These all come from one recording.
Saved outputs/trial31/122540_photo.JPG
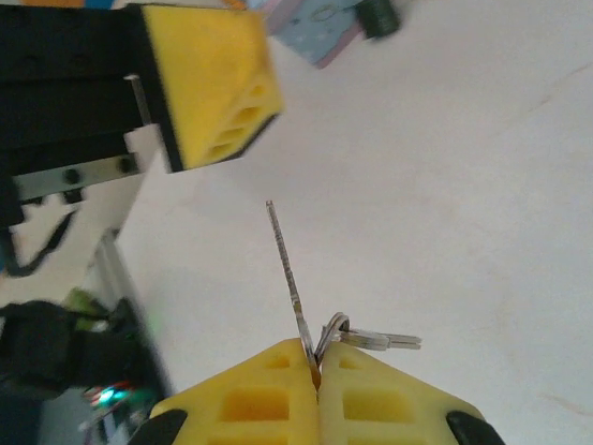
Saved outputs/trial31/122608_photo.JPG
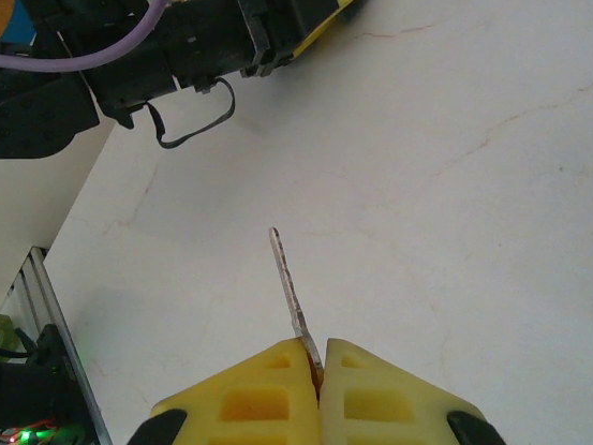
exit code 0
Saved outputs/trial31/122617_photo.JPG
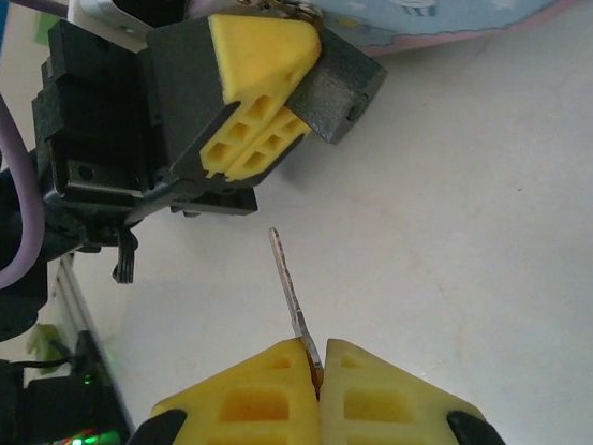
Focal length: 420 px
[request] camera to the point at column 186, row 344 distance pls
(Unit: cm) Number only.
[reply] 33.3
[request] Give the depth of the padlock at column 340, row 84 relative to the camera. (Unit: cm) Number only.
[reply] 14.7
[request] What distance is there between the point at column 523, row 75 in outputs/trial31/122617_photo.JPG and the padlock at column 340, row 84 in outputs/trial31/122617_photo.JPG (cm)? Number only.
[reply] 6.8
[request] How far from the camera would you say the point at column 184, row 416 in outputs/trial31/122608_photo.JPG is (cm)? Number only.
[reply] 6.4
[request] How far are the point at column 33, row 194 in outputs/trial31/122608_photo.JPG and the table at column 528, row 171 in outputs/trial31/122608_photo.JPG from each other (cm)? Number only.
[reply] 69.9
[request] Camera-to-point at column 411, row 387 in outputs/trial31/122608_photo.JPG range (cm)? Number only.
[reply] 7.1
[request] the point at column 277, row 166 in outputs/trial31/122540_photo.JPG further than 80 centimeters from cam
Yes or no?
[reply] no
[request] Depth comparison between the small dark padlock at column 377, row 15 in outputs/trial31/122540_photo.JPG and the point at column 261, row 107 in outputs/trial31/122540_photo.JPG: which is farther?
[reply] small dark padlock at column 377, row 15 in outputs/trial31/122540_photo.JPG
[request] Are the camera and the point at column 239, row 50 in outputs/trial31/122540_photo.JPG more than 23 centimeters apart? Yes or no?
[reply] no
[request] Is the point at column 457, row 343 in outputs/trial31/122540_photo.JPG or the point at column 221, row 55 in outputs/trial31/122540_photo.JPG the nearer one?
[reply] point at column 221, row 55 in outputs/trial31/122540_photo.JPG
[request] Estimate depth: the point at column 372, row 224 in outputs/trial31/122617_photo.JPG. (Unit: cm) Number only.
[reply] 19.8
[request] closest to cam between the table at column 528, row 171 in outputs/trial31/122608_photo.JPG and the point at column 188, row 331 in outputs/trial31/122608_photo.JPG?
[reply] table at column 528, row 171 in outputs/trial31/122608_photo.JPG
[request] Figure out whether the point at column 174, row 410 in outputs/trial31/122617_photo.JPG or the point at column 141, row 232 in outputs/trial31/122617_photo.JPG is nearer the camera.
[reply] point at column 174, row 410 in outputs/trial31/122617_photo.JPG
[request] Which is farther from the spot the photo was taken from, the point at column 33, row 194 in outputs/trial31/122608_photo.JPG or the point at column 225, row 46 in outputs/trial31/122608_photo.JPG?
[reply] point at column 33, row 194 in outputs/trial31/122608_photo.JPG
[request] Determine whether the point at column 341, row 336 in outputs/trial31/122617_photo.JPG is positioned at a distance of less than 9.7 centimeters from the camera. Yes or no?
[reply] no
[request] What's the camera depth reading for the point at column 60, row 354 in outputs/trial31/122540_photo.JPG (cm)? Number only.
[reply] 42.9
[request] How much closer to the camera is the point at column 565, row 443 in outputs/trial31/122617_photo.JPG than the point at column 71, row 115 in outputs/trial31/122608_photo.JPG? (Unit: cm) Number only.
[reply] 14.3
